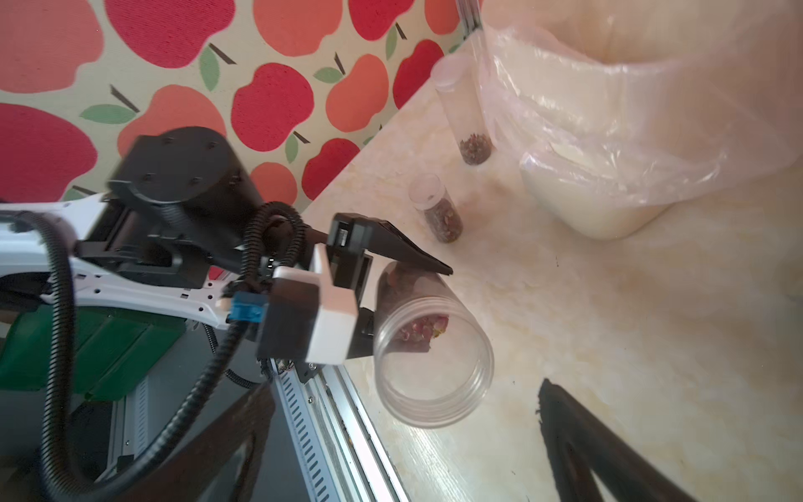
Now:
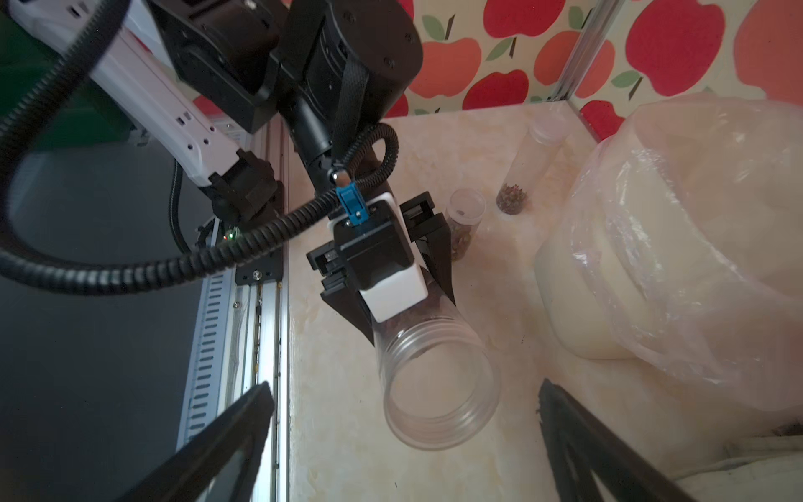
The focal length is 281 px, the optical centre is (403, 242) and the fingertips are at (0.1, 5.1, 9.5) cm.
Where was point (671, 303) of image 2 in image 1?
[609, 141]
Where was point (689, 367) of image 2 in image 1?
[674, 183]
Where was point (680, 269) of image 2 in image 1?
[597, 106]
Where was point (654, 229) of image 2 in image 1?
[555, 91]
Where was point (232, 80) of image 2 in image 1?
[154, 267]
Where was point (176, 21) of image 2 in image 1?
[99, 258]
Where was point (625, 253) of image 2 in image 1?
[544, 131]
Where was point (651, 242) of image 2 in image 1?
[560, 103]
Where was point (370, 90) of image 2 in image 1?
[210, 206]
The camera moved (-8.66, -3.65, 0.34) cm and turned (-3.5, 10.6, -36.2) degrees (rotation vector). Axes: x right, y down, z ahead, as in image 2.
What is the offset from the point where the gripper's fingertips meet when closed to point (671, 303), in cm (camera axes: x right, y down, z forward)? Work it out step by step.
In image 1: (609, 141)
Lens distortion: small
Corrected for the turn = (609, 141) rotated by (3.5, -10.6, 36.2) degrees = (563, 248)
Parallax in x = 563 - 671 = -108 px
Pixels from centre = 563 - 403 = 160 px
Depth = (focal length * move right - pixels from centre * move ahead) / parallax = (281 * (-8.66) - 160 * 0.34) / (-108) = (-2433.46 - 54.4) / (-108) = -2487.86 / (-108) = 23.0 cm
Right of the camera ≈ 21.9 cm
Down from the camera ≈ 4.7 cm
From the fingertips = (right, down, depth) - fingertips = (21.9, 4.7, 23.0) - (0.1, 5.1, 9.5) = (21.8, -0.4, 13.5) cm
If I closed now, would that point be between the fingertips? no
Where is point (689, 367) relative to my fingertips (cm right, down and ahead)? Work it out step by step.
In image 1: (674, 183)
Lens distortion: small
Corrected for the turn = (674, 183) rotated by (3.5, -10.6, 36.2) degrees = (580, 309)
Parallax in x = 580 - 689 = -109 px
Pixels from centre = 580 - 403 = 177 px
Depth = (focal length * move right - pixels from centre * move ahead) / parallax = (281 * (-8.66) - 177 * 0.34) / (-109) = (-2433.46 - 60.18) / (-109) = -2493.64 / (-109) = 22.9 cm
Right of the camera ≈ 23.3 cm
Down from the camera ≈ 9.5 cm
From the fingertips = (right, down, depth) - fingertips = (23.3, 9.5, 22.9) - (0.1, 5.1, 9.5) = (23.2, 4.4, 13.4) cm
If I closed now, would that point be between the fingertips? no
